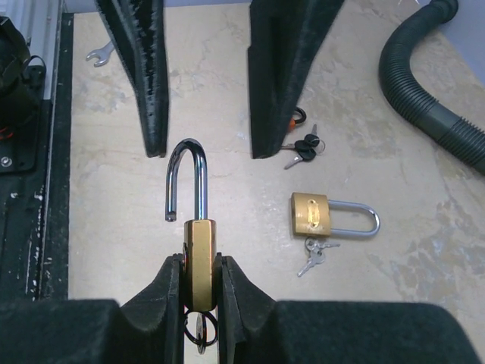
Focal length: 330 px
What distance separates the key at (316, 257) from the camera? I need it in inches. 15.9 inches
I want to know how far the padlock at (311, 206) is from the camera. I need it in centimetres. 42.2 centimetres
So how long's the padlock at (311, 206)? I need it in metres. 0.121 metres
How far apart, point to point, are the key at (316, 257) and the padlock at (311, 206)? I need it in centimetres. 6.4 centimetres
